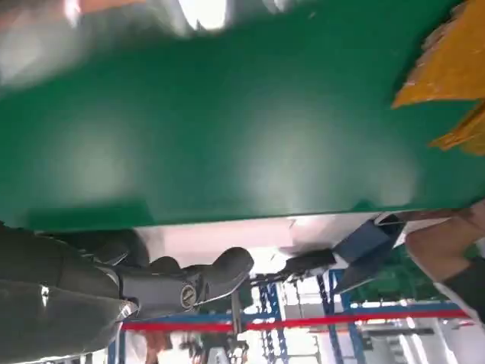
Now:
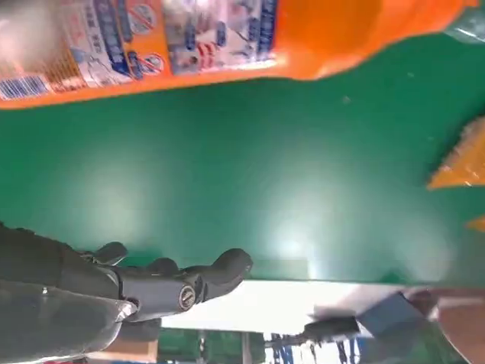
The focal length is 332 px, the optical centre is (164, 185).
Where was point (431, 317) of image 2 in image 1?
[399, 241]
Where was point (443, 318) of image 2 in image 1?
[409, 241]
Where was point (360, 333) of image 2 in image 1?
[337, 264]
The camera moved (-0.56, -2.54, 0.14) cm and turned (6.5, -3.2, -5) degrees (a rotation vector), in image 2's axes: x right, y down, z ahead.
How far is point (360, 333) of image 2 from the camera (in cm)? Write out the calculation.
In image 1: (337, 264)
Lens distortion: small
Corrected for the turn = (337, 264) rotated by (-6.5, 3.2, 5) degrees = (359, 325)
Shift in y = 325 - 333 = -8 px, too small to triangulate
Depth by eye: about 88.7 cm
